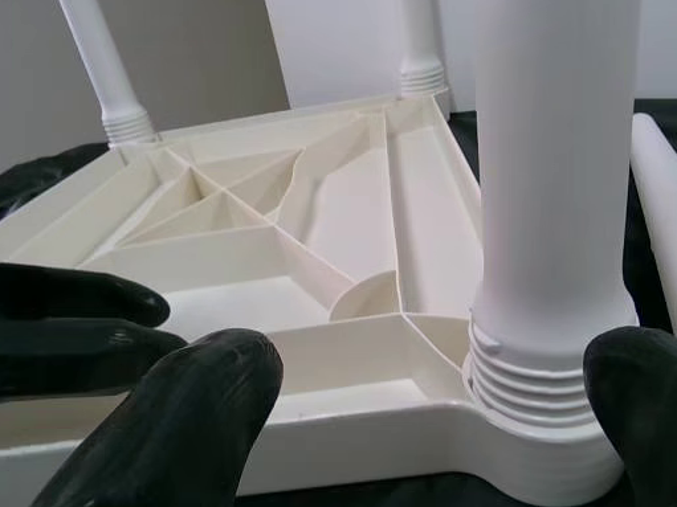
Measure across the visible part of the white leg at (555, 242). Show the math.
Real size ≈ 3.3 cm
Endpoints: (484, 241), (621, 244)
Apparent size = √((621 − 484)² + (244 − 241)²) = 137 px
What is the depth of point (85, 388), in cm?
16.8
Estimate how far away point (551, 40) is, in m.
0.105
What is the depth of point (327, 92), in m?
0.563
